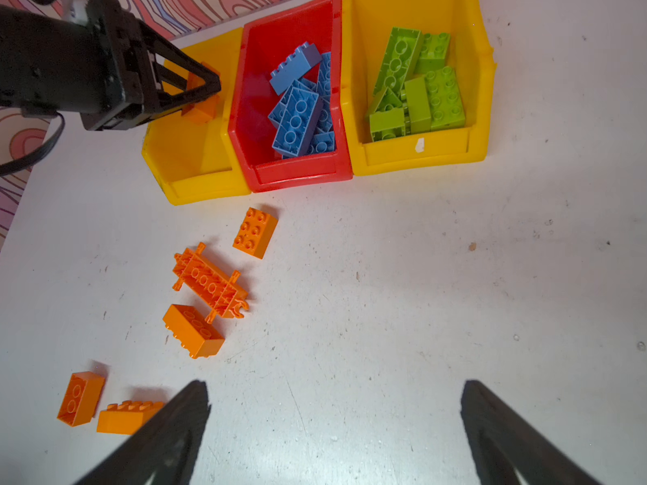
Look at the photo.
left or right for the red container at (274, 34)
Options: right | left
left
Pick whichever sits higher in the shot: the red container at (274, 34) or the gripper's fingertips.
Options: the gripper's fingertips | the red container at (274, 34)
the red container at (274, 34)
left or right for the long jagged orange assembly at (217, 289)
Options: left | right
left
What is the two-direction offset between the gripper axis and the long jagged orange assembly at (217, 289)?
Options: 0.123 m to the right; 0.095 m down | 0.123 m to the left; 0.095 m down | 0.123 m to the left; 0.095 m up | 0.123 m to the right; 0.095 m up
0.123 m to the left; 0.095 m down
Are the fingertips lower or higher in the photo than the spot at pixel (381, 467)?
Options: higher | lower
higher
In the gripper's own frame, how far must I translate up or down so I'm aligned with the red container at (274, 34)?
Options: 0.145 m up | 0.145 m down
0.145 m up
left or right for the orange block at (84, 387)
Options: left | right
left
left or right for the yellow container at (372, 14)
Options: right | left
right
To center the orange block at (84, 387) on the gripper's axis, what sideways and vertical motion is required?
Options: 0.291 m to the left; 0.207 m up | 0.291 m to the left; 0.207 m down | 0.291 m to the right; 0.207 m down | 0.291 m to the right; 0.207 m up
0.291 m to the left; 0.207 m down
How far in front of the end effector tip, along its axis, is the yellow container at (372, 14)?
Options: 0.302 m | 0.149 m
0.302 m
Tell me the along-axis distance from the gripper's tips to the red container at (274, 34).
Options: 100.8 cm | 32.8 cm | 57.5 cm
32.8 cm
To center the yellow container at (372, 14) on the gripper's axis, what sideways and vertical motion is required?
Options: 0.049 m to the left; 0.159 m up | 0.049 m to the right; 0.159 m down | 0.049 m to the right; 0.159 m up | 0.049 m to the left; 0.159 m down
0.049 m to the right; 0.159 m up
